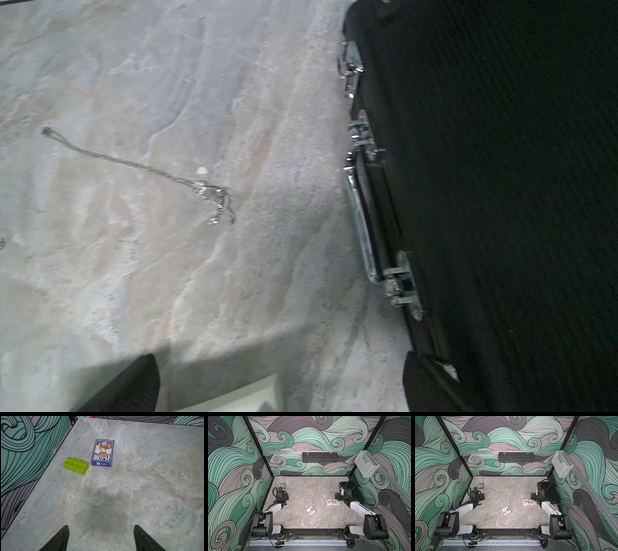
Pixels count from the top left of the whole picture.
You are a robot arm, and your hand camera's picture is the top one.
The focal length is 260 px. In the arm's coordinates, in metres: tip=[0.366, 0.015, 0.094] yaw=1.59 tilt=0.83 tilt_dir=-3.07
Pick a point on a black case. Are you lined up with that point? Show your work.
Black case: pixel (500, 194)
Spot straight below the gripper: (284, 350)
Gap right in the picture ~ 0.115 m
Gap up in the picture ~ 0.077 m
Picture right, in the arm's axes = (cos(yaw), sin(yaw)) = (cos(1.59), sin(1.59)) = (-0.019, 1.000)
Picture up, in the arm's axes = (-sin(yaw), cos(yaw)) = (-1.000, -0.019)
Move = gap right * picture right + gap up * picture up = 0.115 * (-0.019, 1.000) + 0.077 * (-1.000, -0.019) = (-0.079, 0.114) m
Target = tip + move = (0.366, 0.015) + (-0.079, 0.114) = (0.287, 0.129) m
Length of the move = sqrt((-0.079)**2 + 0.114**2) = 0.139 m
Lined up (within 0.02 m)? 0.139 >= 0.02, so no
